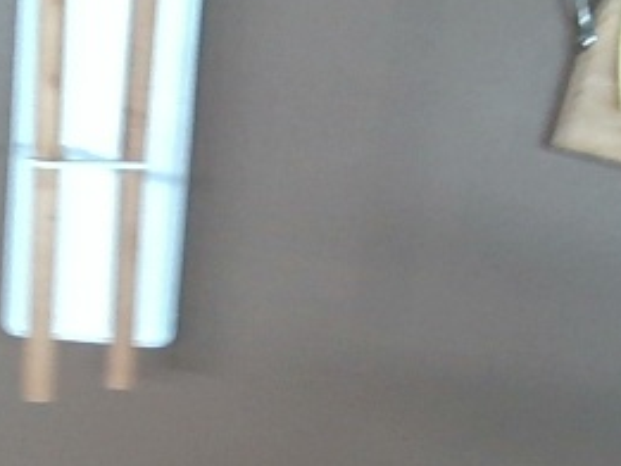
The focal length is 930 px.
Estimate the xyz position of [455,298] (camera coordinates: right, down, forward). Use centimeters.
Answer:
(9.3, 4.3, 61.2)

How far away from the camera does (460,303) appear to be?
2.011 ft

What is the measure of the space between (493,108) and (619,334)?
0.17m

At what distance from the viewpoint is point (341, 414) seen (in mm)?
613

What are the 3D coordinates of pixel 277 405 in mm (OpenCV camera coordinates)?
(-23, 114, 606)

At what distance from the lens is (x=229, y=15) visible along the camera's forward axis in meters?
0.57

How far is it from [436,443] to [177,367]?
183mm

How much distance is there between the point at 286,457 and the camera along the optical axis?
24.09 inches

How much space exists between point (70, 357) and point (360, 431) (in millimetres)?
198

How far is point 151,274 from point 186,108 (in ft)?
0.34

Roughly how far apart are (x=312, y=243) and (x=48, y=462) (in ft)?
0.74

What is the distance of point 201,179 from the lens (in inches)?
22.79

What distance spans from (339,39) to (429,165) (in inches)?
3.83

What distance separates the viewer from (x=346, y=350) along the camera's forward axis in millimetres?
607

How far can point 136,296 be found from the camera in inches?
19.12

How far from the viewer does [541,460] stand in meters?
0.64

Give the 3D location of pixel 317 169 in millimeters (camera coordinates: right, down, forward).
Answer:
(3, -39, 588)

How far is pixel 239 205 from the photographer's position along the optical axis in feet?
1.92
